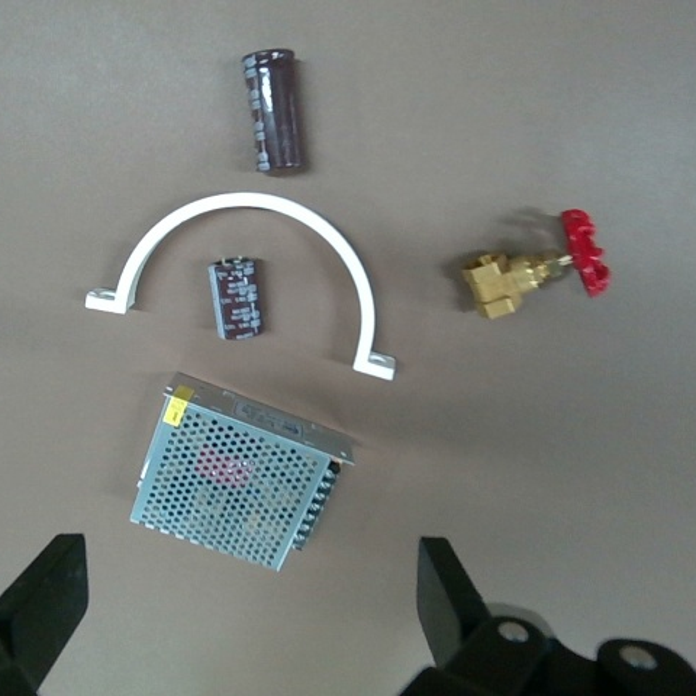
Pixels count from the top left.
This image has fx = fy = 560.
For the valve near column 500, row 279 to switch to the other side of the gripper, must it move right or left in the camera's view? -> left
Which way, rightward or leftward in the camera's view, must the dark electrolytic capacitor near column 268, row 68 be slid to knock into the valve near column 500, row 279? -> rightward
